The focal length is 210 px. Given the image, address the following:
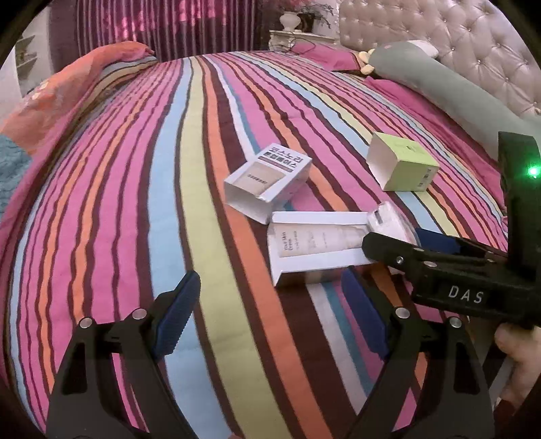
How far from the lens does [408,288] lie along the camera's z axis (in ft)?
0.49

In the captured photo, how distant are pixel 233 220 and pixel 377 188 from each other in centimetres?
16.8

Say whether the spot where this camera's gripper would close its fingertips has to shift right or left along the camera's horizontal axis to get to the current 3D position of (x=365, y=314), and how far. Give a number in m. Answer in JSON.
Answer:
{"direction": "right", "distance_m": 0.043}

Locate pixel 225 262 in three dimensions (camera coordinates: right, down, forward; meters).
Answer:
(-0.035, 0.034, 0.158)

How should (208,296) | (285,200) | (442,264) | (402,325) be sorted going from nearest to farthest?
1. (402,325)
2. (442,264)
3. (208,296)
4. (285,200)

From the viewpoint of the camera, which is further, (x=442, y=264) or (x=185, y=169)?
(x=185, y=169)

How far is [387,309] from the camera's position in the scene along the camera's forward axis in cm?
7.1

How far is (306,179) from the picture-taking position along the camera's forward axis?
213 mm

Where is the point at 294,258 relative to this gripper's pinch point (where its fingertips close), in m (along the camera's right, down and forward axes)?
(0.016, -0.010, -0.001)

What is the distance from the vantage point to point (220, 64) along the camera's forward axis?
24.26 inches

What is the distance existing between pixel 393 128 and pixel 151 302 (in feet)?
1.58

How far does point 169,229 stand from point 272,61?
84.8 centimetres

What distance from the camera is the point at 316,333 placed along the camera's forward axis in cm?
12.9

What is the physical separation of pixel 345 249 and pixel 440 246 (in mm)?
111

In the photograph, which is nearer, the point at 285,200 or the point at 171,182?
the point at 285,200

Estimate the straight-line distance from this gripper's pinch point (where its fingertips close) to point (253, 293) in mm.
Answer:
27

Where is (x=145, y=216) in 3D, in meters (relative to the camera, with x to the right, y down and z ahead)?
(-0.122, -0.003, 0.177)

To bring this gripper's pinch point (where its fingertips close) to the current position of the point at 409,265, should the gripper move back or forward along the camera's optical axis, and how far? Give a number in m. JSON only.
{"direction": "back", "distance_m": 0.032}

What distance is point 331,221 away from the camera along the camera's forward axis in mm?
147

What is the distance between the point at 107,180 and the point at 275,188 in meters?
0.22

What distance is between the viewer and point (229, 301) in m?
0.14

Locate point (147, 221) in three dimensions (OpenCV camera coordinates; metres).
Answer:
(-0.117, 0.002, 0.174)

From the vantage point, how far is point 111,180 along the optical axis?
8.07 inches

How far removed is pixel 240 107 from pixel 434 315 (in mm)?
399

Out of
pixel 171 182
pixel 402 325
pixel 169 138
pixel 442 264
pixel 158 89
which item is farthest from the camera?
pixel 158 89

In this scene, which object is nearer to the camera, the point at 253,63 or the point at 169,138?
the point at 169,138

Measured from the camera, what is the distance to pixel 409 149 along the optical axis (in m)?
0.20
